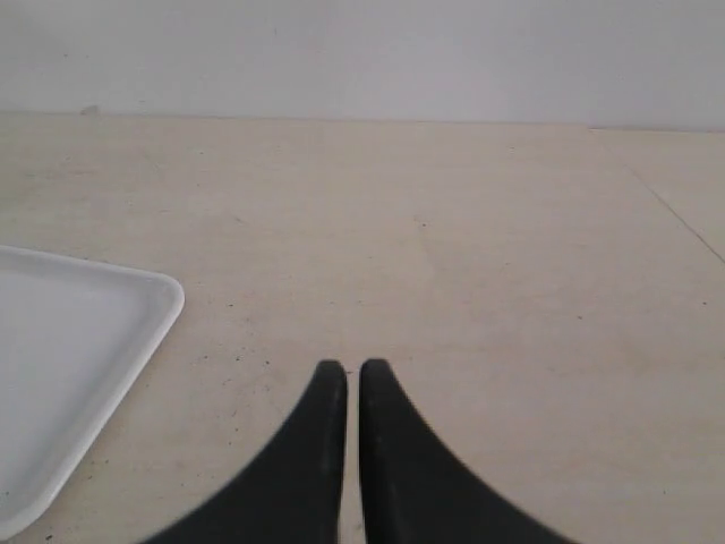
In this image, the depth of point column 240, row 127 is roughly 24.9in.
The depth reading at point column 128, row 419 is 12.1in.
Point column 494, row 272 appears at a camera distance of 17.0in.
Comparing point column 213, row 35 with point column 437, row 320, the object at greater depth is point column 213, row 35.
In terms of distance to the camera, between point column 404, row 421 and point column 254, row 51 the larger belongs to point column 254, row 51.
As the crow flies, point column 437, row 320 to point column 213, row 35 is 15.8in.
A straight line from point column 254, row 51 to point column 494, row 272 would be 14.2in long.
